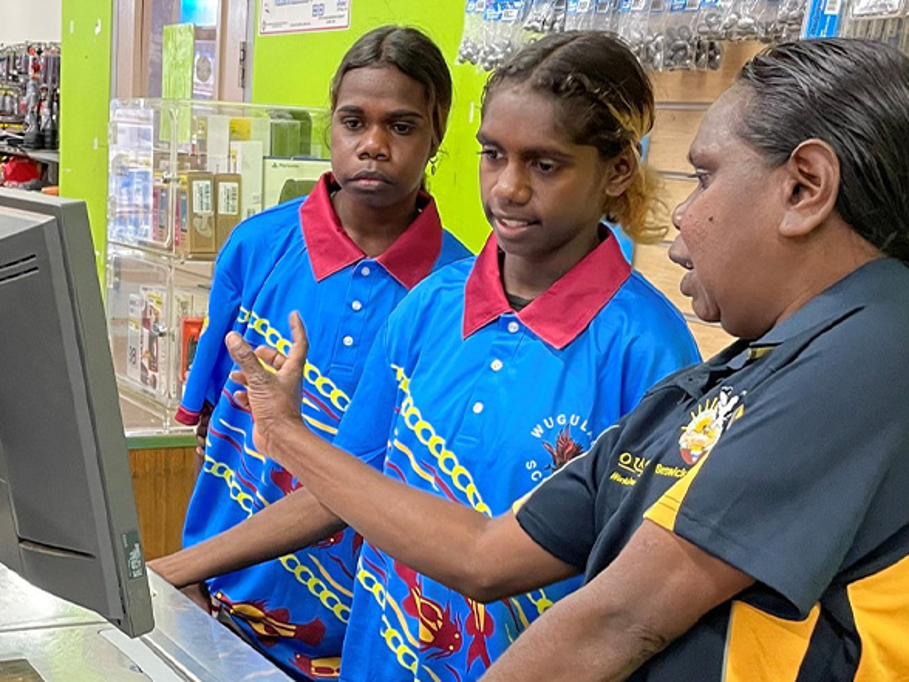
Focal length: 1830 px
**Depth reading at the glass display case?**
approximately 12.5 ft

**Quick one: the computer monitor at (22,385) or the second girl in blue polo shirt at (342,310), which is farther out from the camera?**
the second girl in blue polo shirt

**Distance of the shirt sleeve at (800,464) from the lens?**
approximately 4.2 ft

